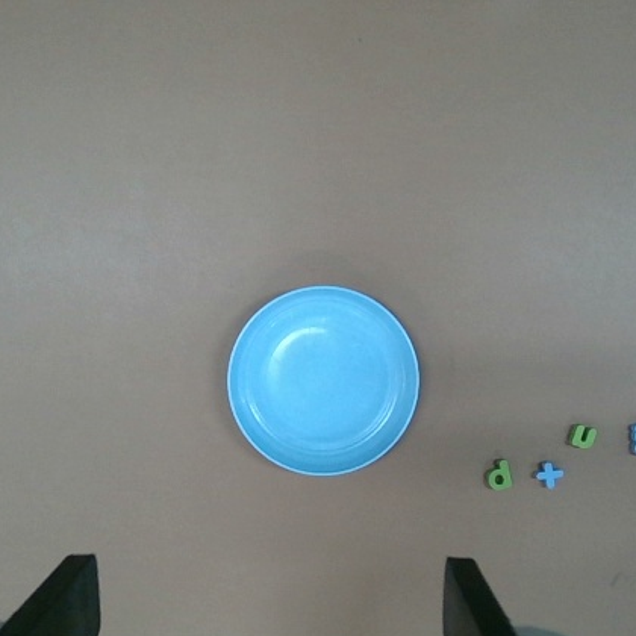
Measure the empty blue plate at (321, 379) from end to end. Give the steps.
True size ~ 20.0 cm
Edges: (227, 381), (420, 381)
Size in the image = 420 - 227 = 193 px
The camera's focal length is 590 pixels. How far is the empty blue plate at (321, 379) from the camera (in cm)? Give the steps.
Distance = focal length * true size / size in the image = 590 * 20.0 / 193 = 61.1 cm
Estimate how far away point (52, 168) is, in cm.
60.6
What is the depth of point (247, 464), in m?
0.646
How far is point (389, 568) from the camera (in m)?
0.663
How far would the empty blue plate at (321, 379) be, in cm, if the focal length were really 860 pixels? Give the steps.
Distance = focal length * true size / size in the image = 860 * 20.0 / 193 = 89.1 cm
